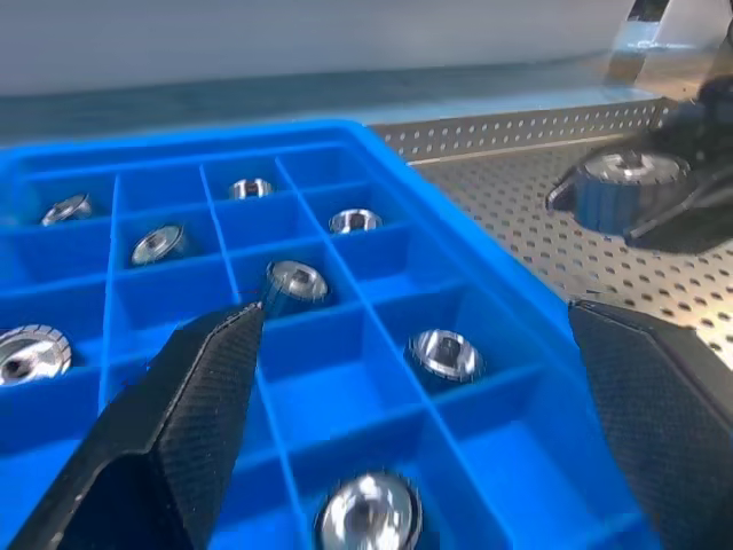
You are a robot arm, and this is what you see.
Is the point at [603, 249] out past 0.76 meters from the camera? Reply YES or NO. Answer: NO
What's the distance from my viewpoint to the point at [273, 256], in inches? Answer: Depth: 8.9 inches.
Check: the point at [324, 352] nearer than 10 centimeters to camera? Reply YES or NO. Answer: NO
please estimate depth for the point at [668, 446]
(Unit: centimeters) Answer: I'd say 6.7 centimeters.
